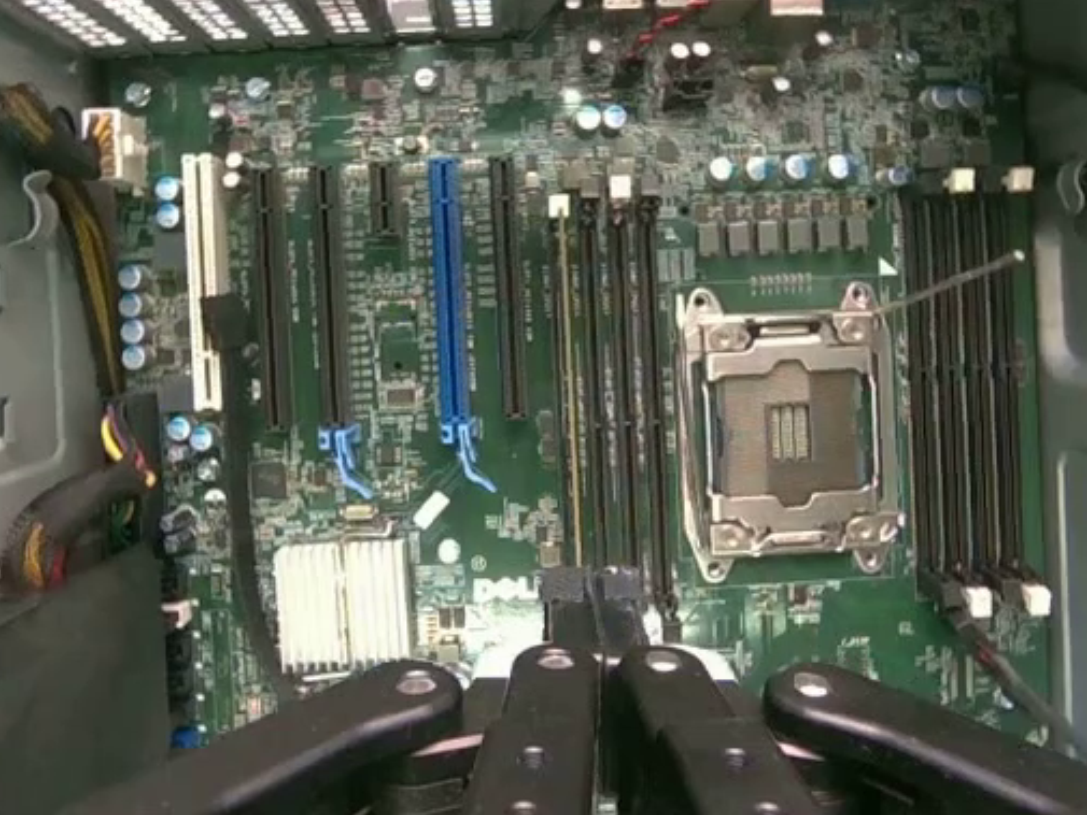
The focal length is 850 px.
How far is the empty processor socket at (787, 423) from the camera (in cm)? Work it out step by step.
Real size ≈ 8.4 cm
Opposite edges: (782, 313), (793, 553)
Size in pixels = √((793 − 782)² + (553 − 313)²) = 240 px
Distance from the camera = focal length × real size / size in pixels = 850 × 8.4 / 240 = 29.8 cm
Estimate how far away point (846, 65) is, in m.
0.299
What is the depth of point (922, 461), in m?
0.296
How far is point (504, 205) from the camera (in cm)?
28.9
